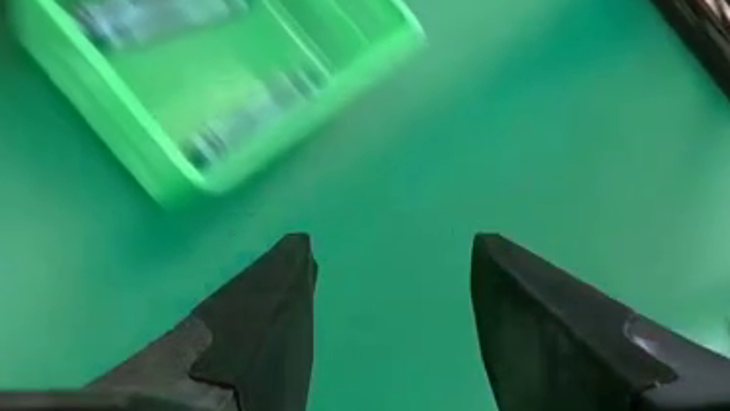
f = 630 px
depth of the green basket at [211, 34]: 11.7 inches
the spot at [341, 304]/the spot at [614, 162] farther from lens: the spot at [614, 162]
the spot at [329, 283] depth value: 11.4 inches
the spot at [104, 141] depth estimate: 9.9 inches
